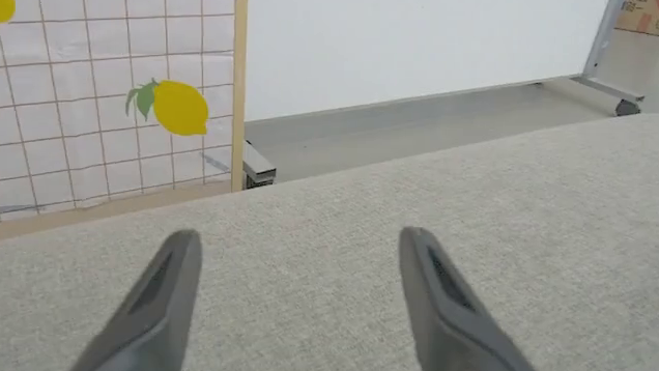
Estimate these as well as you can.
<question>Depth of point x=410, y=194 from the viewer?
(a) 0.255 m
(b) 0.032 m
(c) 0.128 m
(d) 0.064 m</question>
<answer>(a)</answer>
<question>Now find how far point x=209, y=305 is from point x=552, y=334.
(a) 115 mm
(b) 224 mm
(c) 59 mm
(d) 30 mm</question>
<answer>(a)</answer>
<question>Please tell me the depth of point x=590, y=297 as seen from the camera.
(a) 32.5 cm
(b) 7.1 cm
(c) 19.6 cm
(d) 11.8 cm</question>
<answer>(c)</answer>
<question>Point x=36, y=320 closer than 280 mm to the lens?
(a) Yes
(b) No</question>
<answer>(a)</answer>
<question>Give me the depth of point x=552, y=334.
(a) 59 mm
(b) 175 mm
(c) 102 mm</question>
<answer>(b)</answer>
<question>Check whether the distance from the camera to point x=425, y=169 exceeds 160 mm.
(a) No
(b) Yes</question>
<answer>(b)</answer>
